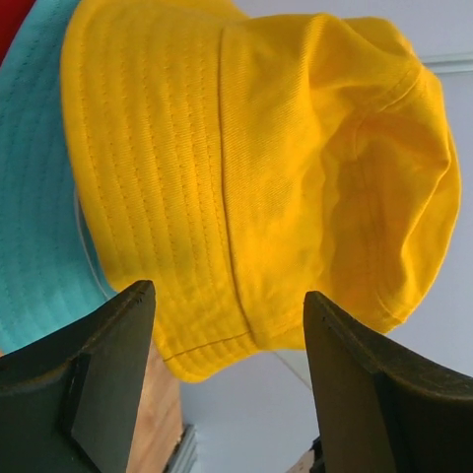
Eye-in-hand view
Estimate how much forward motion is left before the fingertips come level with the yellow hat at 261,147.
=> Approx. 1.7 in.
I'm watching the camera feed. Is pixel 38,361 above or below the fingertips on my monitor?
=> In the picture, pixel 38,361 is below the fingertips.
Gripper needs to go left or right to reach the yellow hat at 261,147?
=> Confirmed: right.
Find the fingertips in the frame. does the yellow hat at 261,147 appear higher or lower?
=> In the frame, the yellow hat at 261,147 appears higher than the fingertips.
